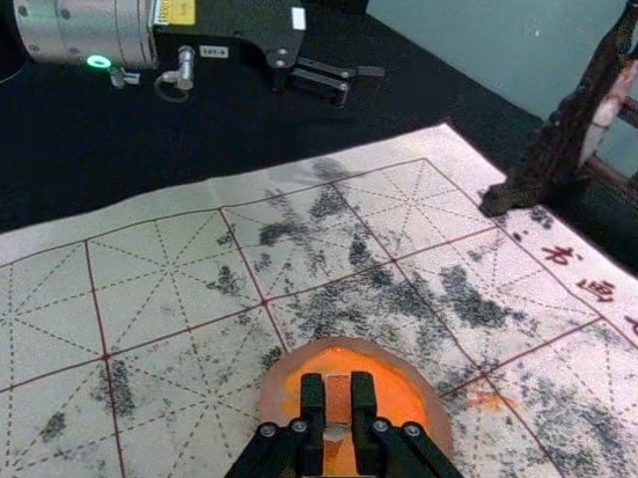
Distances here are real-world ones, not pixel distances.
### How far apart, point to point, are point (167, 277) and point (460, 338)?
roughly 7.6 in

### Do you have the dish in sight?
yes

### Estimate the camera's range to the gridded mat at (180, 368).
roughly 10.2 in

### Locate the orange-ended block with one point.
(339, 401)

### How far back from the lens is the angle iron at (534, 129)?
not in view

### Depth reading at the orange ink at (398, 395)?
roughly 9.3 in

